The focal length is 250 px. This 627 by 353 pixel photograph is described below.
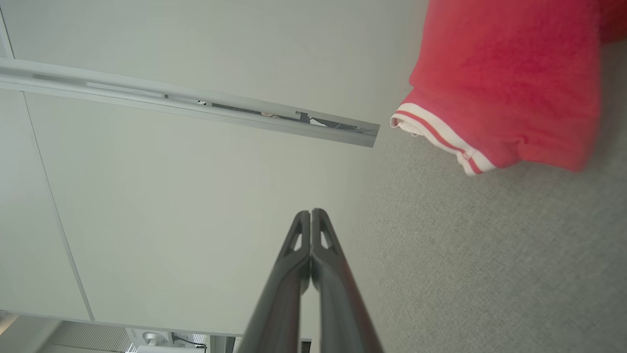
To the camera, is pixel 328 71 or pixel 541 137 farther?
pixel 328 71

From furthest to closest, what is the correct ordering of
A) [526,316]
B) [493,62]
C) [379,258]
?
1. [379,258]
2. [493,62]
3. [526,316]

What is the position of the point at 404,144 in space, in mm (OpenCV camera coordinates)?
(117, -41, 328)

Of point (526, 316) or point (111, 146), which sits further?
point (111, 146)

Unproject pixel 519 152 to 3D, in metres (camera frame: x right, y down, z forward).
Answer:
(0.132, -0.015, 0.161)

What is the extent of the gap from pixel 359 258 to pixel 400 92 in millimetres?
275

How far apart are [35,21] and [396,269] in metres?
0.840

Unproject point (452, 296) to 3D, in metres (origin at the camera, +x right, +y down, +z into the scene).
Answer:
(0.112, 0.097, 0.195)

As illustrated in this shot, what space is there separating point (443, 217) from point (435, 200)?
2.1 cm

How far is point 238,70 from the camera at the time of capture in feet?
1.871

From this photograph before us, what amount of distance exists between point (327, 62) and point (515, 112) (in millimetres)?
484

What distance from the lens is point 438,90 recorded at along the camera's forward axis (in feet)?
0.703

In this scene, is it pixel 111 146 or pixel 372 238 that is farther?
pixel 111 146

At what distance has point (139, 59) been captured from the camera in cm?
54.3

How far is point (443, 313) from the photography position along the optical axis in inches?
7.86

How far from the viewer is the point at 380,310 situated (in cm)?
29.2

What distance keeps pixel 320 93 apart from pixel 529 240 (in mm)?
527

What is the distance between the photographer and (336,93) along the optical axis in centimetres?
61.0

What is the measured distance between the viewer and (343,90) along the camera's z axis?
0.608 metres

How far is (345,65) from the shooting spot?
1.933ft

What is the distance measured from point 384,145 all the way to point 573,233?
0.281 meters

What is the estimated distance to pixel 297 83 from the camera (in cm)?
59.3

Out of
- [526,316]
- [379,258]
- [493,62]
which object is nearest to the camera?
[526,316]
